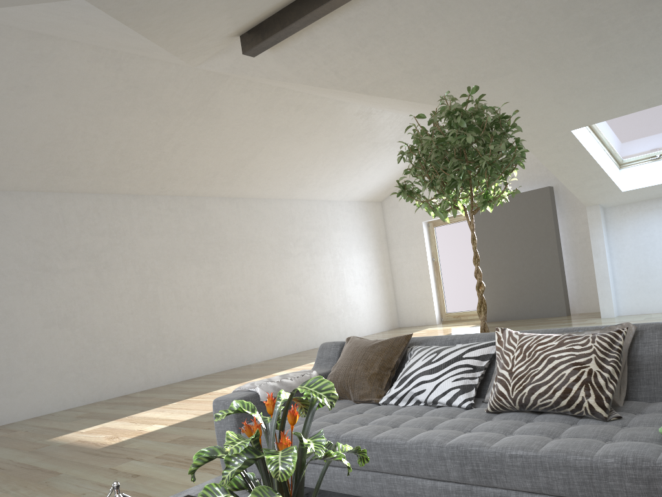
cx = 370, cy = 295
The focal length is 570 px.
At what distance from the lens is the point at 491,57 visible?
575 centimetres

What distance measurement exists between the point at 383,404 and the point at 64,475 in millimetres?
2568

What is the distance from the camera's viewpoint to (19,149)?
6413 mm

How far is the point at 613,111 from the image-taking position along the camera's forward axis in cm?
640

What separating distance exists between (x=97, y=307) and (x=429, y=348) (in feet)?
20.4

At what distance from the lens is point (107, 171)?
7.46 meters

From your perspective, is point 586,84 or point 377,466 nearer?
point 377,466

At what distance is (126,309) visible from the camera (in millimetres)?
7962

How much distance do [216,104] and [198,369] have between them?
3.90 metres

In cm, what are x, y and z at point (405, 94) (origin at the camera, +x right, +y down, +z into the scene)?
(40, -228, 649)

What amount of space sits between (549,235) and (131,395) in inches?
278

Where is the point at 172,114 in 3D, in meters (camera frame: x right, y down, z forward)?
(-2.41, -2.20, 6.98)

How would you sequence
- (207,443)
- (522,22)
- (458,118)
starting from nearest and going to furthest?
(458,118), (207,443), (522,22)

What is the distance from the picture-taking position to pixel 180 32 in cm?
466

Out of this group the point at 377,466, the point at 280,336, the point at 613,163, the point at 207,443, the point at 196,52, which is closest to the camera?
the point at 377,466

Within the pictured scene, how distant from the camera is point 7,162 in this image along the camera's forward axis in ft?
21.4

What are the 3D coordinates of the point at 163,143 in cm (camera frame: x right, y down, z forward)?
(-267, -197, 741)

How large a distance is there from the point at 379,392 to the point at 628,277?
6.91 meters

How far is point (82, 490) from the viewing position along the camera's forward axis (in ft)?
11.7

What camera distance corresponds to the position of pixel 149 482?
11.6 feet

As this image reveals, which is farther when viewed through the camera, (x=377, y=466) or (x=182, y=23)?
(x=182, y=23)

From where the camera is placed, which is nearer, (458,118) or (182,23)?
(458,118)

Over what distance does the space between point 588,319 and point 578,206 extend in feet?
6.92
